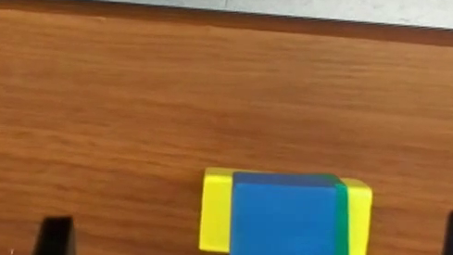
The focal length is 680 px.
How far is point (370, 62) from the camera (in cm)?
26.6
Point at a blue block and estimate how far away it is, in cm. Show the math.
Pixel: (284, 202)
Endpoints: (231, 230), (336, 233)
Span in pixels = √((336 − 231)² + (233 − 230)²) = 105 px
Actual span ≈ 3.1 cm
Distance = focal length × actual span / span in pixels = 680 × 3.1 / 105 = 20.1 cm
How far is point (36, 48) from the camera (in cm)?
27.9
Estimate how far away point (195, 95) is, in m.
0.274
